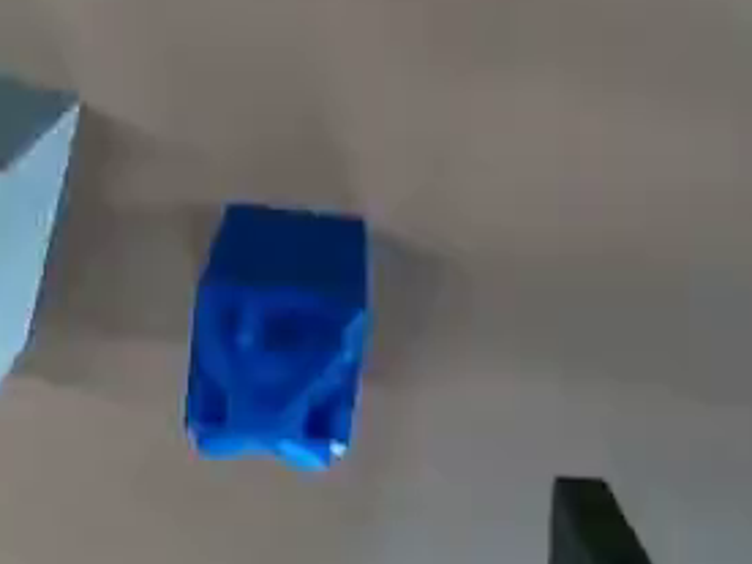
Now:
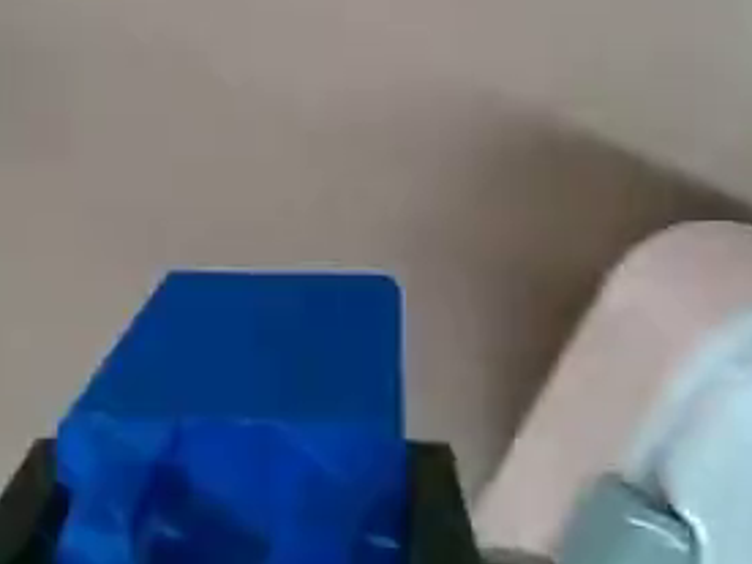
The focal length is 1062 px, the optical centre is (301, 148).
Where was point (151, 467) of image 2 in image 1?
moved
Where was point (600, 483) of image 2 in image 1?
out of view
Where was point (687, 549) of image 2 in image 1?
out of view
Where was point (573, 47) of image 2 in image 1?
out of view
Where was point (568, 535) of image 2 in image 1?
out of view
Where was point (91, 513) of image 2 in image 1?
on the gripper
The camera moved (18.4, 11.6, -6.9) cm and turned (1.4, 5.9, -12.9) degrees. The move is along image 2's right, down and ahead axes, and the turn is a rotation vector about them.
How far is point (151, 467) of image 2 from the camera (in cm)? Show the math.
Same point in image 1: it moved, so can't triangulate
Estimated depth ≈ 13.0 cm
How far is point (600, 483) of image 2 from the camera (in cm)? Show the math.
Same point in image 1: out of view, so can't triangulate
Estimated depth ≈ 31.4 cm
